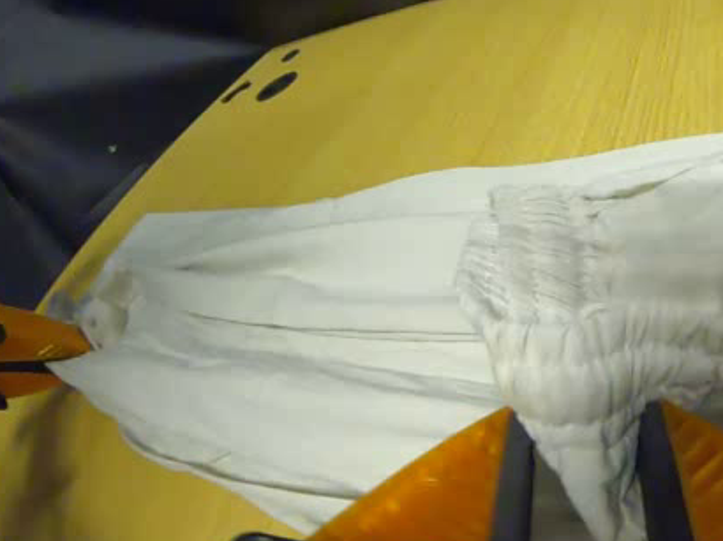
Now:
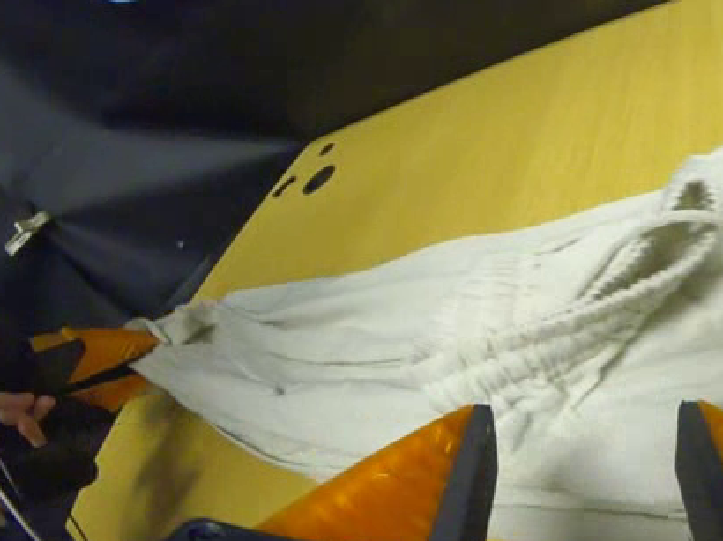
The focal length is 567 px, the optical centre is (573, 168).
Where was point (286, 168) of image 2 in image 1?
[241, 72]
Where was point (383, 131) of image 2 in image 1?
[358, 42]
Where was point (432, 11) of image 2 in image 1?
out of view
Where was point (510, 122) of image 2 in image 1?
[522, 41]
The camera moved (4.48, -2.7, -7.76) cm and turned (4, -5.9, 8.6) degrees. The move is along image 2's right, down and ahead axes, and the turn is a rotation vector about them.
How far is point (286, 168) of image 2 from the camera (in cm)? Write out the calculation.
Same point in image 1: (241, 72)
Lens distortion: too large to triangulate
Depth by eye ≈ 75.3 cm
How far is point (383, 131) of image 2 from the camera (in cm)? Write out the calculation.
Same point in image 1: (358, 42)
Lens distortion: too large to triangulate
Depth by eye ≈ 63.4 cm
